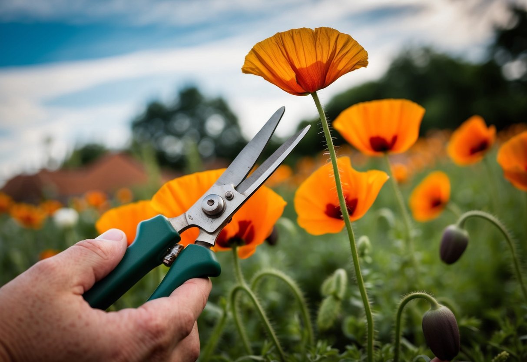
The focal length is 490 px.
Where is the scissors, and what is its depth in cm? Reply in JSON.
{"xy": [197, 216], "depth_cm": 31.6}
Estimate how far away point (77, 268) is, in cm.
26.2
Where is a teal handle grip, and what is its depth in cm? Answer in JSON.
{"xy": [134, 261], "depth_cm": 28.7}
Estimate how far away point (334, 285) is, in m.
0.36
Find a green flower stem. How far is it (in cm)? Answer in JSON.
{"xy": [404, 219], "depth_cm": 42.4}
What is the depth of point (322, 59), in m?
0.28
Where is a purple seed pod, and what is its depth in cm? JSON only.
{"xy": [453, 243], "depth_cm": 37.4}
